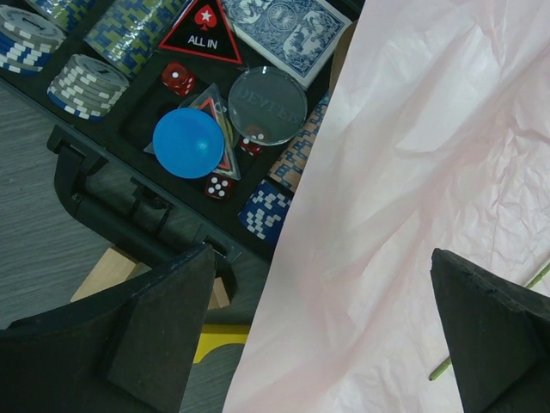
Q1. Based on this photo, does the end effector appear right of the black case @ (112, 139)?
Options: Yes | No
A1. Yes

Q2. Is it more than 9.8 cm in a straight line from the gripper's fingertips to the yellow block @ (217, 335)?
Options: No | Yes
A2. Yes

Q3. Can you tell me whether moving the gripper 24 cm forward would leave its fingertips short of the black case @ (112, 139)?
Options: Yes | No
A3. No

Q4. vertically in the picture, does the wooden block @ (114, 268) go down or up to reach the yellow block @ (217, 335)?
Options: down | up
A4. down

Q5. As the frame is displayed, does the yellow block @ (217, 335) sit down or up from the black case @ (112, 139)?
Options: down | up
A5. down

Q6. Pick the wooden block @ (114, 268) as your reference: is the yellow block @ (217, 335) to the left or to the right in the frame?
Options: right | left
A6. right

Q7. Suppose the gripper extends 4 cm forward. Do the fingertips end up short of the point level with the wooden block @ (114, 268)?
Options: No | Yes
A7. Yes

